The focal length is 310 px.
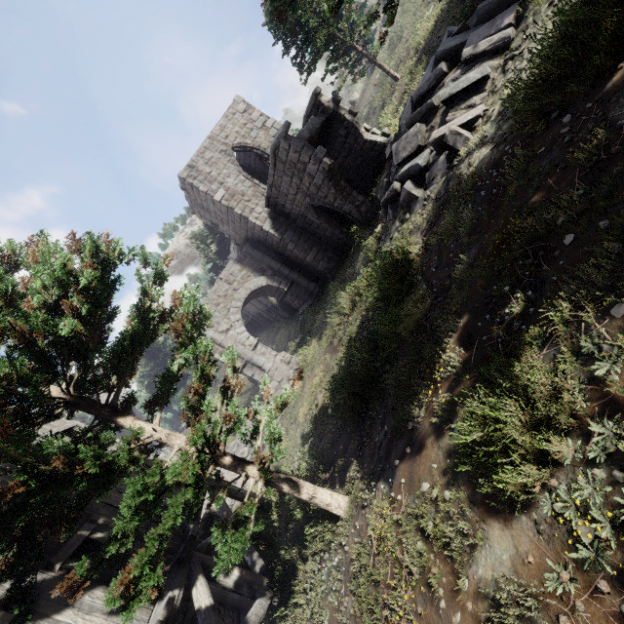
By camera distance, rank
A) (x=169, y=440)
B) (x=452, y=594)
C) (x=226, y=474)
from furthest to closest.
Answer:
(x=226, y=474), (x=169, y=440), (x=452, y=594)

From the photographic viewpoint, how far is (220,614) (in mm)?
9148

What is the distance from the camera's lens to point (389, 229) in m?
10.4

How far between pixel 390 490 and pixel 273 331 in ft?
92.7

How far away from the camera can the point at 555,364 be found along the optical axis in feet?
10.2

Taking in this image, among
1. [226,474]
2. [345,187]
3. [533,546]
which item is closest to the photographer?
[533,546]

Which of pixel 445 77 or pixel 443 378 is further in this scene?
pixel 445 77

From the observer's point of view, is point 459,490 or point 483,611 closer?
point 483,611

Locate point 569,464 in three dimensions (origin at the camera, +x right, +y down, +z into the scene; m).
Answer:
(2.18, 1.29, 2.64)

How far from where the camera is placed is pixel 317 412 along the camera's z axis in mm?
11492

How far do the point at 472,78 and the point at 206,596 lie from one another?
12.6 metres

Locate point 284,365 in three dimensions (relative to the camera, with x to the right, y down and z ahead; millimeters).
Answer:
(-1611, 3082, 18094)

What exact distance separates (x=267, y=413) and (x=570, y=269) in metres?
5.46

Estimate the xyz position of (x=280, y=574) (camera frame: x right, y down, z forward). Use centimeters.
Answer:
(-81, 672, 798)

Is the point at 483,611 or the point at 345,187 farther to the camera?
the point at 345,187

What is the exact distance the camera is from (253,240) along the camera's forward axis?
19.3 m

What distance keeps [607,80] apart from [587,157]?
3.75 feet

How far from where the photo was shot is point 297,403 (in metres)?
14.6

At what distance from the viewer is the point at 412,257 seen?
7695 mm

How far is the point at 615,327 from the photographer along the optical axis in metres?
2.69

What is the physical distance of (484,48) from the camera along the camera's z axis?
7.12m

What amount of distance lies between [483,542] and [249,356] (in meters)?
15.5

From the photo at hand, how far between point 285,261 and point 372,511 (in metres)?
16.0
